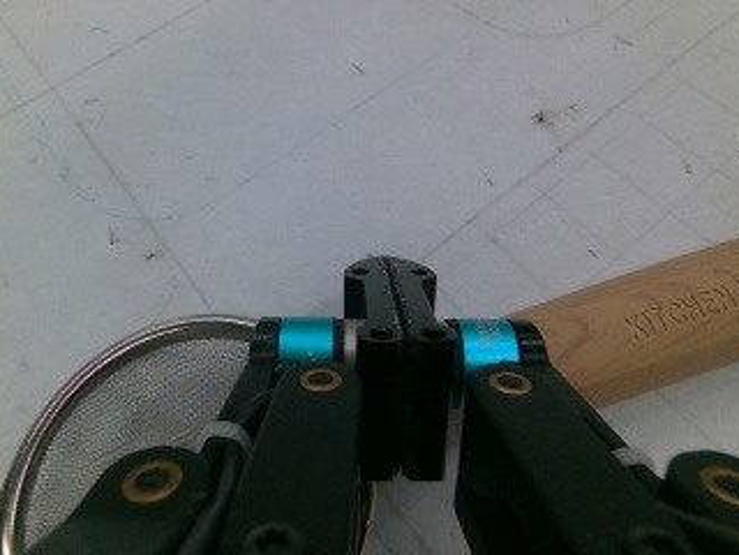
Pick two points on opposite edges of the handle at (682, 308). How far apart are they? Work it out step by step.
True size ≈ 2.3 cm
Edge pixels: (667, 262), (703, 370)
Apparent size = √((703 - 667)² + (370 - 262)²) = 114 px
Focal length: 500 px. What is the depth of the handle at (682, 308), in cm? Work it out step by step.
Depth = focal length × true size / apparent size = 500 × 2.3 / 114 = 10.1 cm
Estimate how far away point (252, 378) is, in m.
0.073
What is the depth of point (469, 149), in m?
0.140
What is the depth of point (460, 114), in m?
0.145
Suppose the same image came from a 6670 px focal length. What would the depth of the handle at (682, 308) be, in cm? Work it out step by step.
Depth = focal length × true size / apparent size = 6670 × 2.3 / 114 = 134.6 cm
